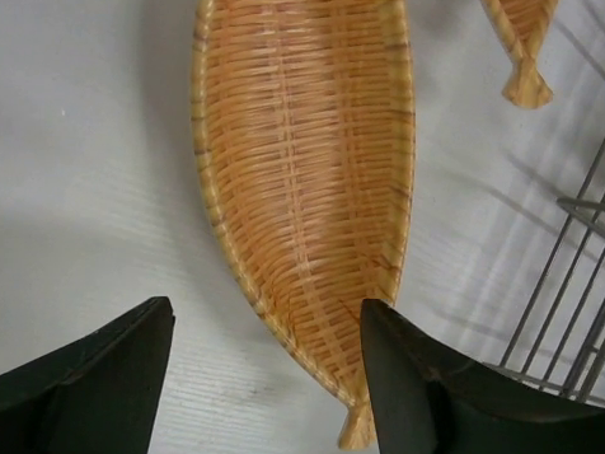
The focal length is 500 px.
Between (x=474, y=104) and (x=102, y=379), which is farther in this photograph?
(x=474, y=104)

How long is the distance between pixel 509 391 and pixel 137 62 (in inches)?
7.09

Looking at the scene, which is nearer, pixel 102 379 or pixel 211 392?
pixel 102 379

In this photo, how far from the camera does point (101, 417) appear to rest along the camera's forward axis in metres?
0.086

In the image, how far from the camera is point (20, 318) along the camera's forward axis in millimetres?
196

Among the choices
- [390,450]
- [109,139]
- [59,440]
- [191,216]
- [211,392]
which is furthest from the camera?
[211,392]

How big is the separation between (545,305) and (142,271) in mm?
306

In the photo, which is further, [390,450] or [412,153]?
[412,153]

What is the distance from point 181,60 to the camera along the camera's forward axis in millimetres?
206

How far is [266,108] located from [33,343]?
0.140 meters

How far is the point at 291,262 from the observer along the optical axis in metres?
0.242

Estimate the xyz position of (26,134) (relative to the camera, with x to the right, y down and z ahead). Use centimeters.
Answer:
(-10.3, -3.5, 18.4)

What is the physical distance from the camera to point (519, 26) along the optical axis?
0.246 m

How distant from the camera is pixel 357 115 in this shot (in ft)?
0.783

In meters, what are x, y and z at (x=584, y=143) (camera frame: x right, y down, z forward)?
(0.199, -0.059, 0.356)

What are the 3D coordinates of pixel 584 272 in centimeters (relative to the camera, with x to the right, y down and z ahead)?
(22.4, 3.7, 39.6)

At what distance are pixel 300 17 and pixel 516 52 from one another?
10.1 centimetres

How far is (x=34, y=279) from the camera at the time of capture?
0.641ft

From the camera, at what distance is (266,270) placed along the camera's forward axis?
0.224 meters

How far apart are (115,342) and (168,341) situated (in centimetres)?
4.0

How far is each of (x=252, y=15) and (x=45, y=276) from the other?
0.135 m

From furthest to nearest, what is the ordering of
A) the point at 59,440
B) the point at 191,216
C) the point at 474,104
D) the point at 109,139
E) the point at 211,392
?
the point at 474,104 > the point at 211,392 > the point at 191,216 > the point at 109,139 > the point at 59,440

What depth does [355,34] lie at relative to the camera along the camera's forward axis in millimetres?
224
